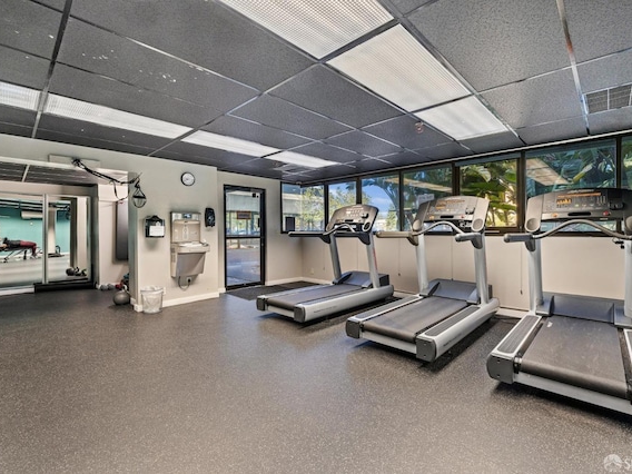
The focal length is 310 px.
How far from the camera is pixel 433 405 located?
2.39 meters

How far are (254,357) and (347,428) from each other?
1470 millimetres

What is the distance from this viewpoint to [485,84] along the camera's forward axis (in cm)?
269

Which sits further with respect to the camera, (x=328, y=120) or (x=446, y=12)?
(x=328, y=120)

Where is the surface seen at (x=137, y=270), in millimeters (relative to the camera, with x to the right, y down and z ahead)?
(-2919, 557, 5218)

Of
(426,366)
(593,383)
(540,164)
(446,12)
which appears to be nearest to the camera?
(446,12)

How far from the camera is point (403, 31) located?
2.03 meters

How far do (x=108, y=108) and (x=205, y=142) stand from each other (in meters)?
1.39

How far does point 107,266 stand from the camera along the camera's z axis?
7.66m

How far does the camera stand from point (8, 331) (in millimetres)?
4207

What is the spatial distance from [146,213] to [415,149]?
14.7 feet

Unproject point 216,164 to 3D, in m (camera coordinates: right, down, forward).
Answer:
(-1.86, -1.37, 5.94)

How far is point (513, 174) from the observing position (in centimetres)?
491

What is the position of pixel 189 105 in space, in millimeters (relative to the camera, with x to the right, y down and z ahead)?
(-1260, -1319, 3178)

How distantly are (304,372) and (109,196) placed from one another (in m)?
7.08

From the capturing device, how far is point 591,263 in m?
4.14

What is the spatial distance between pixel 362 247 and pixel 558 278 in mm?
3461

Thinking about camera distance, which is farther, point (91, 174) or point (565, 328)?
point (91, 174)

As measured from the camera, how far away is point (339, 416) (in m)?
2.26

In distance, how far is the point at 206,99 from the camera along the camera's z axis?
304cm

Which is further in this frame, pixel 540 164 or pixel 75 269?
pixel 75 269

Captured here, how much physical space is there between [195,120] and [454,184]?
14.1 feet

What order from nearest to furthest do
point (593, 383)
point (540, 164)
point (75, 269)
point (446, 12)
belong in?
point (446, 12) → point (593, 383) → point (540, 164) → point (75, 269)
